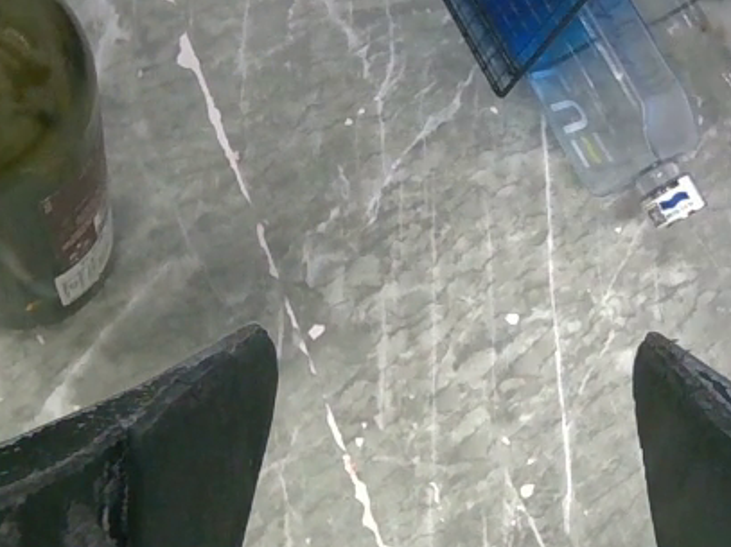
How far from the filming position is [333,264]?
42.1 centimetres

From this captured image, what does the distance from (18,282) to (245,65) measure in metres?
0.193

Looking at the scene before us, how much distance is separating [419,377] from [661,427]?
29.9cm

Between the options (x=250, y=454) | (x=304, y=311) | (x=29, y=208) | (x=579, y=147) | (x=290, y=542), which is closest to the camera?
(x=250, y=454)

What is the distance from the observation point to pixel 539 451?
0.423 meters

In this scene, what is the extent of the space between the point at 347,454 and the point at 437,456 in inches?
1.87

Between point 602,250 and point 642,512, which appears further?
point 602,250

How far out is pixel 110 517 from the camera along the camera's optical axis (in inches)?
3.47

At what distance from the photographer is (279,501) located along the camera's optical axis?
0.385 meters

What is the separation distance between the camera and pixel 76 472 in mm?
84

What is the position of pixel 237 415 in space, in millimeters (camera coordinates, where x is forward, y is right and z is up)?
(130, -20, -23)

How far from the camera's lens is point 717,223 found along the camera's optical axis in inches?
19.53

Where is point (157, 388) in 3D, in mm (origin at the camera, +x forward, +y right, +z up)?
(115, -28, -16)

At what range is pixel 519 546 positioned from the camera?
0.407 meters

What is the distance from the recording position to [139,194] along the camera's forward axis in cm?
40.6

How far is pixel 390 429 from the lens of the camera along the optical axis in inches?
15.98

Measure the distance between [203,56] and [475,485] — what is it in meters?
0.272

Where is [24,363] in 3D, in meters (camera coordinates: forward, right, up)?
(0.374, -0.150, -0.040)

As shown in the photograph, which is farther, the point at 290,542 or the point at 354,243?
the point at 354,243

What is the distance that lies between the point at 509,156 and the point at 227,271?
18.1cm

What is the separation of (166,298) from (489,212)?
0.184 m

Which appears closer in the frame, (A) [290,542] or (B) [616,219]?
(A) [290,542]

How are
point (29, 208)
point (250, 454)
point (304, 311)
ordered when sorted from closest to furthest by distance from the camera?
1. point (250, 454)
2. point (29, 208)
3. point (304, 311)
